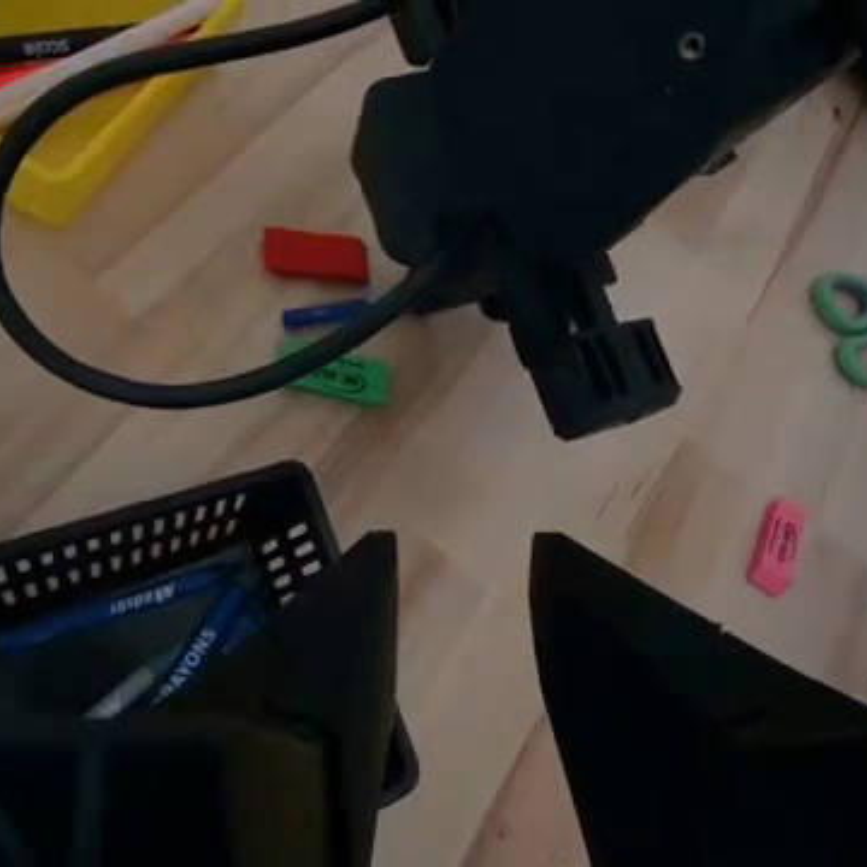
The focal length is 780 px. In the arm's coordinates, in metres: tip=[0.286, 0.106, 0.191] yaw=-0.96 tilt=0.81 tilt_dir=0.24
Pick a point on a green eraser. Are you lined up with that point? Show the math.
Green eraser: pixel (348, 381)
Where the gripper would land if lowered straight down: (233, 692)
Gap right in the image ≈ 0.035 m
Gap up in the image ≈ 0.127 m
Image right, in the arm's axes = (cos(yaw), sin(yaw)) = (cos(-0.96), sin(-0.96)) = (0.574, -0.819)
Image up, in the arm's axes = (-sin(yaw), cos(yaw)) = (0.819, 0.574)
Move = gap right × image right + gap up × image up = 0.035 × (0.574, -0.819) + 0.127 × (0.819, 0.574) = (0.124, 0.044) m
Target = tip + move = (0.286, 0.106) + (0.124, 0.044) = (0.410, 0.150) m
Length of the move = √(0.124² + 0.044²) = 0.132 m
Lined up (within 0.02 m)? 0.132 ≥ 0.02, so no
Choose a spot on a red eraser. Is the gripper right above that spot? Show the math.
Red eraser: pixel (307, 254)
Where the gripper would land if lowered straight down: (233, 692)
Gap right in the image ≈ 0.013 m
Gap up in the image ≈ 0.183 m
Image right, in the arm's axes = (cos(yaw), sin(yaw)) = (cos(-0.96), sin(-0.96)) = (0.574, -0.819)
Image up, in the arm's axes = (-sin(yaw), cos(yaw)) = (0.819, 0.574)
Move = gap right × image right + gap up × image up = 0.013 × (0.574, -0.819) + 0.183 × (0.819, 0.574) = (0.157, 0.094) m
Target = tip + move = (0.286, 0.106) + (0.157, 0.094) = (0.443, 0.200) m
Length of the move = √(0.157² + 0.094²) = 0.183 m
Lined up (within 0.02 m)? 0.183 ≥ 0.02, so no
